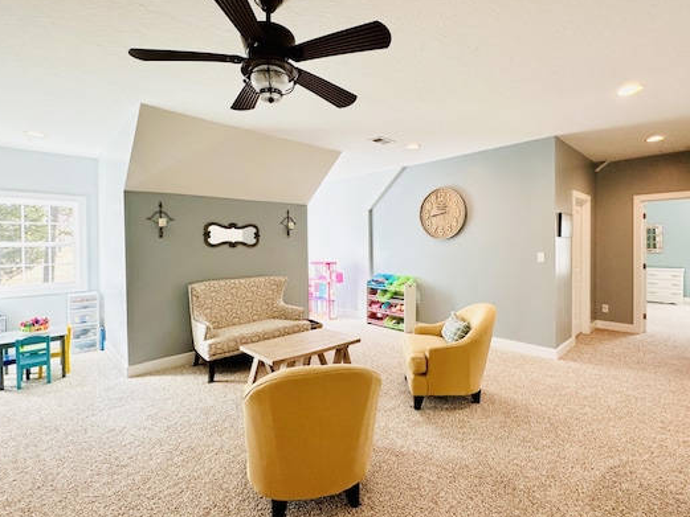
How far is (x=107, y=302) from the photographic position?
4.47 meters

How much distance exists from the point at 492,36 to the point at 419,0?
579 mm

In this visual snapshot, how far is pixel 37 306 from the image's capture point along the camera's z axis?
15.4ft

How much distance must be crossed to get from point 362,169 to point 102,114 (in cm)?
365

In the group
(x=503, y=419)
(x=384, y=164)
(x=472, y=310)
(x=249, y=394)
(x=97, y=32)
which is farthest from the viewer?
(x=384, y=164)

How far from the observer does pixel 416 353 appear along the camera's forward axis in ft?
9.62

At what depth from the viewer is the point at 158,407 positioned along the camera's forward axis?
306 centimetres

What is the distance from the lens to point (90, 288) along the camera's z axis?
506cm

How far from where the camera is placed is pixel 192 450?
2418 mm

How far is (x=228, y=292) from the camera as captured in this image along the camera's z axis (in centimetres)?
427

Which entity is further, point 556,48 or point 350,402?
point 556,48

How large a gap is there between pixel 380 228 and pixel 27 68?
4715 mm

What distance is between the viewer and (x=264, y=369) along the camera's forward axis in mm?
3784

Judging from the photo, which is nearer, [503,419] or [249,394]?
[249,394]

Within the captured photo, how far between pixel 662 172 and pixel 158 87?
638 centimetres

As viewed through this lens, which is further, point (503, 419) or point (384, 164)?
point (384, 164)

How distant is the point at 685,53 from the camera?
2208mm

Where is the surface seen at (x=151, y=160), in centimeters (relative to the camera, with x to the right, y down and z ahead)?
(-193, -99, 353)

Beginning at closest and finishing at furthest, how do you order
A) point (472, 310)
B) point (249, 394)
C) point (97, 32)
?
point (249, 394), point (97, 32), point (472, 310)

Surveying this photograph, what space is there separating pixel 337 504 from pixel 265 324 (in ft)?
8.26

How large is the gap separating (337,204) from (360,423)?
5.48m

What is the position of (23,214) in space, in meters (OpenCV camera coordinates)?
(-4.15, -0.57, 4.61)

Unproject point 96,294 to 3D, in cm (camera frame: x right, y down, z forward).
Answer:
(-334, 47, 482)
